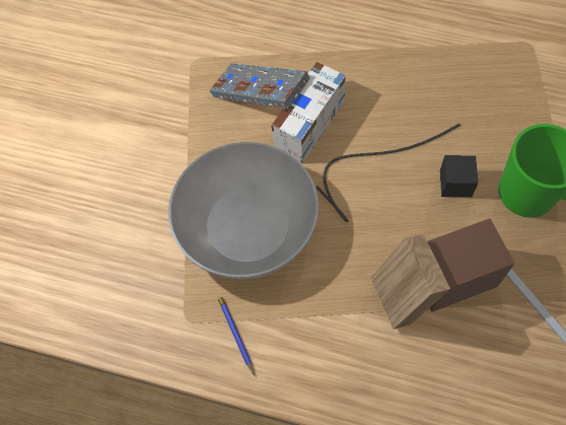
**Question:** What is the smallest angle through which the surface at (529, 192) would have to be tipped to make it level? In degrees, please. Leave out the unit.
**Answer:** 86

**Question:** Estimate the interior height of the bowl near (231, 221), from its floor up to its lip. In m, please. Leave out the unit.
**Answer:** 0.056

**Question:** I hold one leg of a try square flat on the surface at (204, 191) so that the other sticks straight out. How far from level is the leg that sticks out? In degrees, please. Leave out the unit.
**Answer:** 46

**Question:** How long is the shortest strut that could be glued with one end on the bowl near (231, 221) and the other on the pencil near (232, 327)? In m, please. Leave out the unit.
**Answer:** 0.034

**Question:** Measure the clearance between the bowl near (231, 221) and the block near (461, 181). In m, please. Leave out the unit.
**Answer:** 0.182

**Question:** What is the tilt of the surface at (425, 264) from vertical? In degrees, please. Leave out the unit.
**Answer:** 70

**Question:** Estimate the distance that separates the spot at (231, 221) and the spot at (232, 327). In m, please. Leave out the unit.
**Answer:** 0.154

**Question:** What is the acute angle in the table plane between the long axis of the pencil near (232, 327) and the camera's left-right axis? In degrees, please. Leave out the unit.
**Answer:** 66

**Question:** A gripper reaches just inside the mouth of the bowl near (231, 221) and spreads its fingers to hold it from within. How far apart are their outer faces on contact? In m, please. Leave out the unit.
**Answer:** 0.194

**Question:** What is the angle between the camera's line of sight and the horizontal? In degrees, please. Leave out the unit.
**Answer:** 65

